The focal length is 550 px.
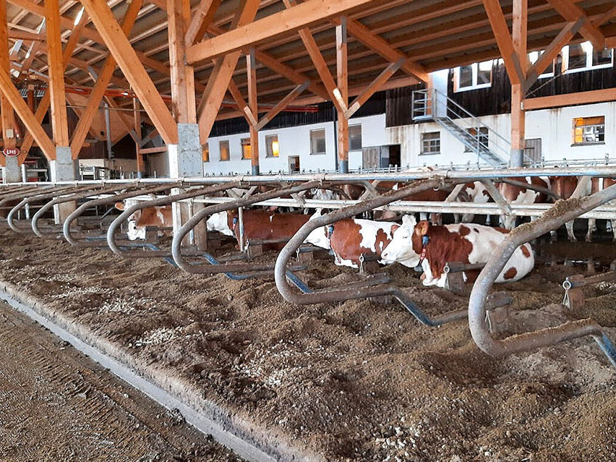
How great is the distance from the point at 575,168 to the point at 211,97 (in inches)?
200

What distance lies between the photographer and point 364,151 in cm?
2225

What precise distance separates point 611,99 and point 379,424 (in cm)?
1365

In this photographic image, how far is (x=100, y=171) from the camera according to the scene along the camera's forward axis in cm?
2715

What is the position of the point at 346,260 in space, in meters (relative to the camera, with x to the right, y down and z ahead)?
(0.48, 0.37, 6.78)

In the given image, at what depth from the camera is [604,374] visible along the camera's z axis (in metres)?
2.82

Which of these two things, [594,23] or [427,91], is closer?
[594,23]

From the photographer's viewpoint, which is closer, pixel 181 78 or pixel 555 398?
pixel 555 398

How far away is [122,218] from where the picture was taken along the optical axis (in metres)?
4.16

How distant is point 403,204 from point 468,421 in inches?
89.5

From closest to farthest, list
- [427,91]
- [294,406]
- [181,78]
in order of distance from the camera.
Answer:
1. [294,406]
2. [181,78]
3. [427,91]

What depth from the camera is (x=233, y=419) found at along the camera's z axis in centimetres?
269

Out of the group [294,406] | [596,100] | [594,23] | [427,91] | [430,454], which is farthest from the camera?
[427,91]

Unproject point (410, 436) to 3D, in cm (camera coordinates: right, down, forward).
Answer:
(45, 91, 240)

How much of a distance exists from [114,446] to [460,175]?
2267 millimetres

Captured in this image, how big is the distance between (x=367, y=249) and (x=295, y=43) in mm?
9414

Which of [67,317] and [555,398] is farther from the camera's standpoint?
[67,317]

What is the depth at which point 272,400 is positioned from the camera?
2780mm

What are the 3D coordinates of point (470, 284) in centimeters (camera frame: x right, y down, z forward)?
(165, 55, 550)

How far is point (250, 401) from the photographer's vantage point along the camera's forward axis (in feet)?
9.16

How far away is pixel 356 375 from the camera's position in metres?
3.06

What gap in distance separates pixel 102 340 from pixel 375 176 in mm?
2254

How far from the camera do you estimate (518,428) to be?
7.83 ft
